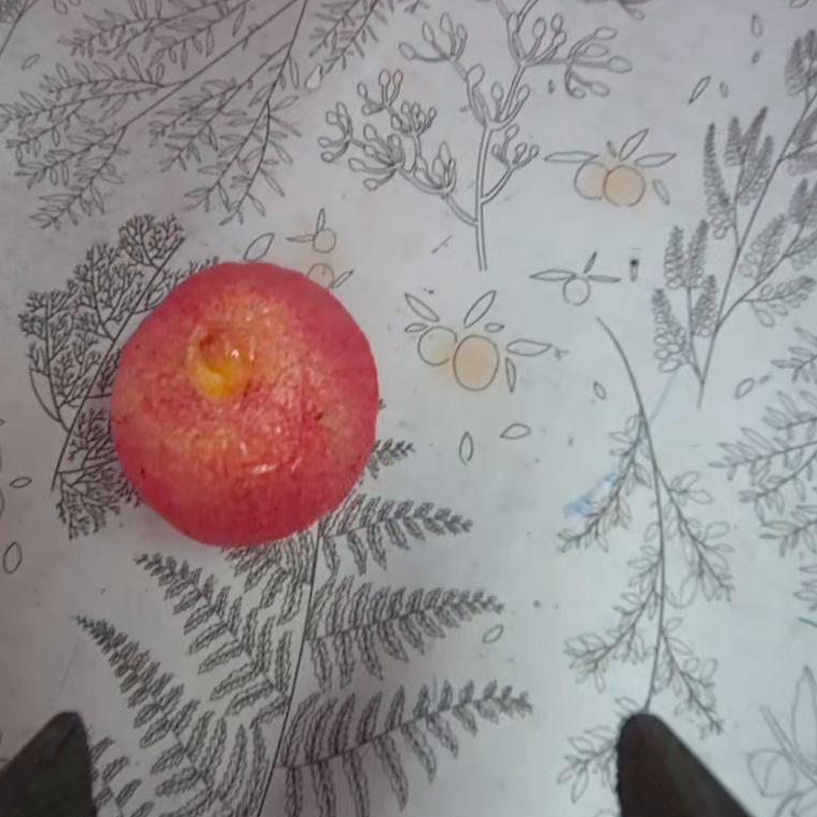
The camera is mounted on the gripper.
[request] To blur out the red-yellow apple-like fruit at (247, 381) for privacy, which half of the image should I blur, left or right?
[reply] left
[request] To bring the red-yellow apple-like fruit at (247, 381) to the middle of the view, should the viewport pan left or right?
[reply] left
